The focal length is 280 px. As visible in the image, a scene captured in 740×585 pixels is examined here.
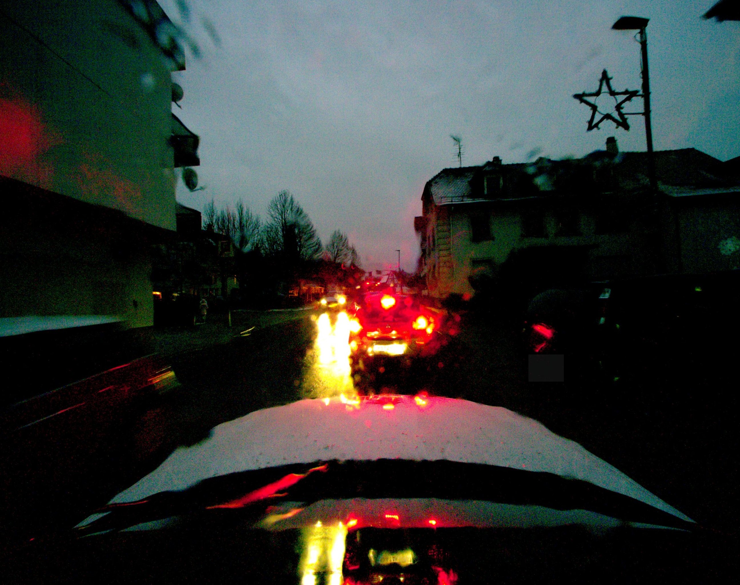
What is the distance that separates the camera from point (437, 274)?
60.6 ft

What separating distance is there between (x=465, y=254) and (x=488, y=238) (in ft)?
5.55

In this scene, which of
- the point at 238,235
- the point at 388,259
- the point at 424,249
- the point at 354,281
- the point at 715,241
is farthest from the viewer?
the point at 354,281

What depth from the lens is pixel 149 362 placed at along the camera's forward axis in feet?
8.74

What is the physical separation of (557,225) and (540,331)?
16.0m

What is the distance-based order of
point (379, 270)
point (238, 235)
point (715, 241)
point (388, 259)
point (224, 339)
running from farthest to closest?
point (379, 270) → point (715, 241) → point (238, 235) → point (224, 339) → point (388, 259)

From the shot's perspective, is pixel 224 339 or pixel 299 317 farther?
pixel 299 317

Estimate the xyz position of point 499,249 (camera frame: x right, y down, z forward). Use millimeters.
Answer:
(7552, -2500, 16834)

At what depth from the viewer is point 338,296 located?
2262 centimetres

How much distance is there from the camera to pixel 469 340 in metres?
7.85

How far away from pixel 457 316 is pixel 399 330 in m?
10.3

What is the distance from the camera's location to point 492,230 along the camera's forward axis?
663 inches

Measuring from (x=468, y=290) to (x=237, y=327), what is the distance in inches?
507

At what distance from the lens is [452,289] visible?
17.0 metres

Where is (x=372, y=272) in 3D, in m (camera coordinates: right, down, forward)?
(-0.67, -4.61, 71.21)

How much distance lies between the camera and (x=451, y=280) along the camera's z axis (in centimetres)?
1704

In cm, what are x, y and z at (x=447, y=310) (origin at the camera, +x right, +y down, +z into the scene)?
(395, 107, 1508)

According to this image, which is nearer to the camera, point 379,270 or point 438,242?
point 438,242

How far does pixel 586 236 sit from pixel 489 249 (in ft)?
18.6

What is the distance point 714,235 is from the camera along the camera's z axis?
571 inches

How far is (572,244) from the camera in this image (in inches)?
600

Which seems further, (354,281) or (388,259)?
(354,281)

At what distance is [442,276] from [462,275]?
1.20 m
